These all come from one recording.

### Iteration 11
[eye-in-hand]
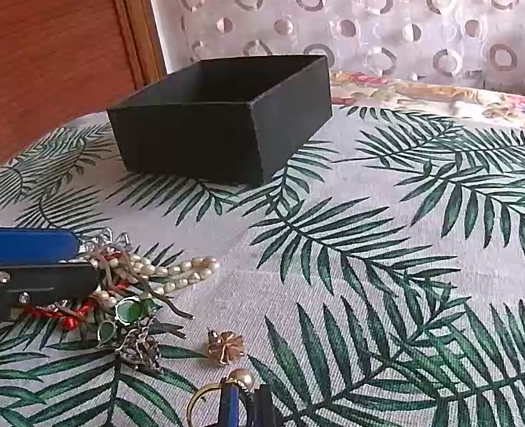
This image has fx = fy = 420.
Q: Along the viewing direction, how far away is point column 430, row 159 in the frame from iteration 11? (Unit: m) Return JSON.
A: {"answer_m": 0.276}
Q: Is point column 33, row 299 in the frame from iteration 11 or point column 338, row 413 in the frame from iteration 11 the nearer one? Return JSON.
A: {"answer": "point column 338, row 413 in the frame from iteration 11"}

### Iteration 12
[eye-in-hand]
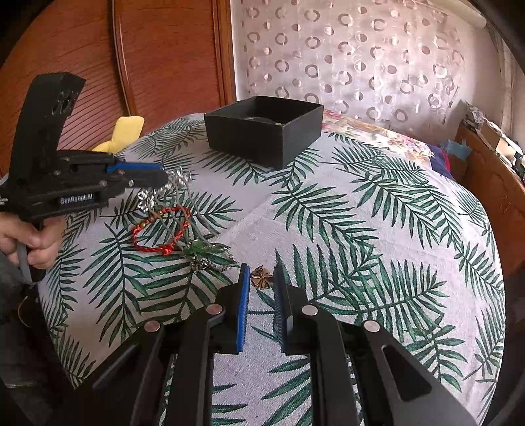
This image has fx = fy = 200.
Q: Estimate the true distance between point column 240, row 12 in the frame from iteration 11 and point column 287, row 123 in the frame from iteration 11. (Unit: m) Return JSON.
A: {"answer_m": 2.082}
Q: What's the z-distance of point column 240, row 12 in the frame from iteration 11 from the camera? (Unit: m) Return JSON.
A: {"answer_m": 2.086}
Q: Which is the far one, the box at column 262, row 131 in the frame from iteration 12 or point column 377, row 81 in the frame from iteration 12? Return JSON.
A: {"answer": "point column 377, row 81 in the frame from iteration 12"}
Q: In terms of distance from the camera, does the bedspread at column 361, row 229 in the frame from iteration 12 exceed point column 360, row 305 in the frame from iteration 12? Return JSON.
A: {"answer": true}
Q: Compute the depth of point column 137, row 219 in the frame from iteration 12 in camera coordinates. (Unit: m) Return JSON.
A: {"answer_m": 0.191}
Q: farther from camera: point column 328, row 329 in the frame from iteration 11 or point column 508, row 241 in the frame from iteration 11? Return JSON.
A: {"answer": "point column 508, row 241 in the frame from iteration 11"}
